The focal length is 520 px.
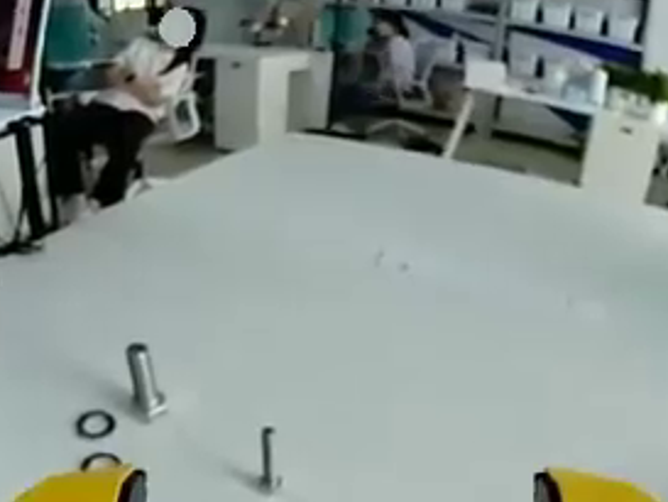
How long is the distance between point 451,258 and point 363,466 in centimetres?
39.3

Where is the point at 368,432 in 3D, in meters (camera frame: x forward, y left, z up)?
(0.394, -0.028, -0.143)

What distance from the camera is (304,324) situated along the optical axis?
0.530m

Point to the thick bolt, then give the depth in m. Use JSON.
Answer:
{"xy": [148, 378], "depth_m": 0.369}

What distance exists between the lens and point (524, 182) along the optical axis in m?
1.066

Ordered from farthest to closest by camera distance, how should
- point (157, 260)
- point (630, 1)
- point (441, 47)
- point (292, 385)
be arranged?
point (441, 47)
point (630, 1)
point (157, 260)
point (292, 385)

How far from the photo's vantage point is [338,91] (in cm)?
430.7

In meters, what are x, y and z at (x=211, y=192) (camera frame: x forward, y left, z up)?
(0.867, 0.208, 0.100)

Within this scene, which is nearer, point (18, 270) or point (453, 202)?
point (18, 270)

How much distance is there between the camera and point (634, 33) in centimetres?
424.5

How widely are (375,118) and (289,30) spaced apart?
128.4 centimetres

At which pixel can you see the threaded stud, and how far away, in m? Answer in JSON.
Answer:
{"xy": [267, 468], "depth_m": 0.326}

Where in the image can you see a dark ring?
(99, 424)

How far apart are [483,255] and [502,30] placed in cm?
498.0

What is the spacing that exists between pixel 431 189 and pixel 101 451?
29.84 inches

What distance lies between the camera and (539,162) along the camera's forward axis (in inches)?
170.84

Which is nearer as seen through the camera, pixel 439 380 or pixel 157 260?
pixel 439 380

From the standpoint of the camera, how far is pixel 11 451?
0.325m

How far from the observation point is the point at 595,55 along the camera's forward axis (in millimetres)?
4498

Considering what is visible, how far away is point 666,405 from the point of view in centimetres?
42.6
